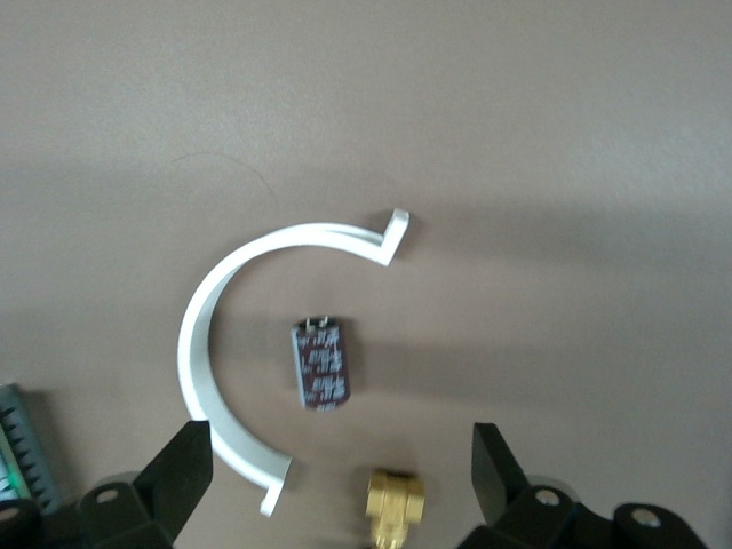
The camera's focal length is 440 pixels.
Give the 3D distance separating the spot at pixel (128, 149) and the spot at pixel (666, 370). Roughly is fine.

338mm

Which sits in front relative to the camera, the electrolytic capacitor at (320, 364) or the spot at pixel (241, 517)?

the electrolytic capacitor at (320, 364)

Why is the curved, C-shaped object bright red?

The curved, C-shaped object is not red; it is white.

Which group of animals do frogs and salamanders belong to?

Frogs and salamanders are amphibians.

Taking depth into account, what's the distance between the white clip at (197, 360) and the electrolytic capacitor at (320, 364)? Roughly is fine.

77mm

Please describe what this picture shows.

The picture shows a white C-shaped piece, a dark cylindrical capacitor, a brass-coloured metal fitting and a partly visible grey-green object on a plain greyish-beige surface, with black gripper fingers at the lower edge.

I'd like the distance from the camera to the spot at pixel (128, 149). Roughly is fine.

251mm

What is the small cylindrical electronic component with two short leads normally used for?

It is normally used to store and release electrical charge in a circuit.

